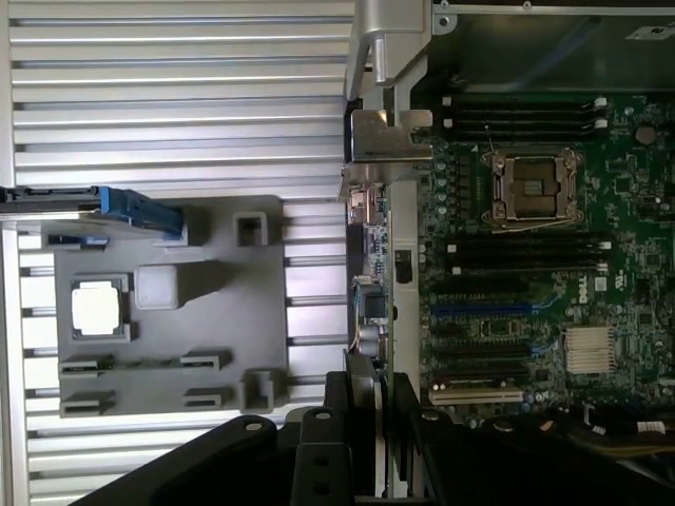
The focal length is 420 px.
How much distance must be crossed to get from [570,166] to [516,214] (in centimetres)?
7.0

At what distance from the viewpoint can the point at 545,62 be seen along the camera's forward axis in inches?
13.28

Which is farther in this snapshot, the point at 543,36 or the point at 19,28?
the point at 19,28

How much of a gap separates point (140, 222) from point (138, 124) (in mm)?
167

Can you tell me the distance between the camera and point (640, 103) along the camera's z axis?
40.2 cm

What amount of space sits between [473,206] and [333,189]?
0.441 feet

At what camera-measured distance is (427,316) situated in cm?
39.5

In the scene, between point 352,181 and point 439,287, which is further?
point 439,287

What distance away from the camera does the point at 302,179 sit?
1.343 ft

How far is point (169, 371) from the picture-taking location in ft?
1.308

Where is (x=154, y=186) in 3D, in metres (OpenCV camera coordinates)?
(-0.178, -0.069, 0.403)

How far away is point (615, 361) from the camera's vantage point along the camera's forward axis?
0.404 metres

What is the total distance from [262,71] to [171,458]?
0.391 metres

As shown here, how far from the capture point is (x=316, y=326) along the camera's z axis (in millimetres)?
412

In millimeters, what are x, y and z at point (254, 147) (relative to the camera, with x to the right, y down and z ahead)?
(-82, -108, 407)

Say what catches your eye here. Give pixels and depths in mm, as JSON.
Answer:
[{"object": "silver end bracket", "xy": [384, 143], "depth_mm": 141}]

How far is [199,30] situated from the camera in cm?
40.5

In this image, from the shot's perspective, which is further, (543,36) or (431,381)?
(431,381)
